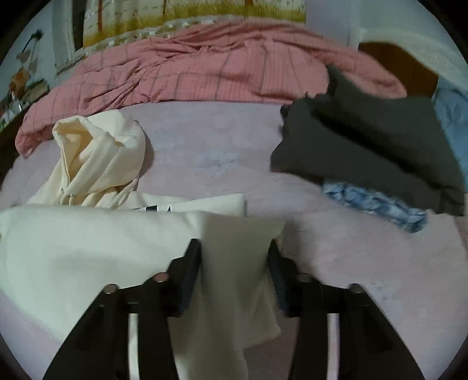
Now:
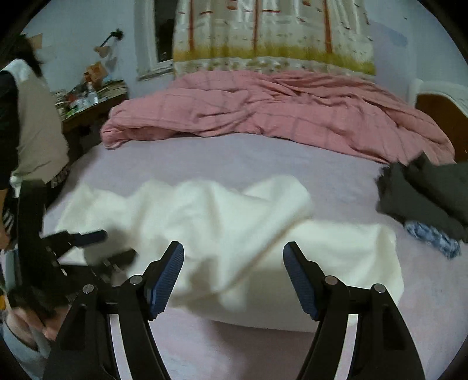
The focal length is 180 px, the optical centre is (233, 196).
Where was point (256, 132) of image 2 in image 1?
[144, 100]
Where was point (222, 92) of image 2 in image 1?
[112, 68]
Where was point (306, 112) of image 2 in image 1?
[193, 65]
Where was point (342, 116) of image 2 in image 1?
[237, 59]
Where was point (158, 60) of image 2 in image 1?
[75, 49]
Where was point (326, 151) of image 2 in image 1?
[217, 103]
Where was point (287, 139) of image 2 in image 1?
[171, 100]
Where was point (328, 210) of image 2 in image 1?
[184, 180]
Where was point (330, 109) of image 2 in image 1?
[224, 55]
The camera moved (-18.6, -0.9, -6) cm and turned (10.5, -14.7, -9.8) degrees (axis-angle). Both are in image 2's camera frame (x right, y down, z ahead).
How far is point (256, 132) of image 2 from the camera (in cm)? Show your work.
Match in image 1: (144, 100)
Lens distortion: too large to triangulate
Depth by eye ≈ 61.4 cm
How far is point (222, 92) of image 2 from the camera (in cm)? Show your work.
Match in image 1: (112, 68)
Lens distortion: too large to triangulate
Depth by eye ≈ 63.0 cm
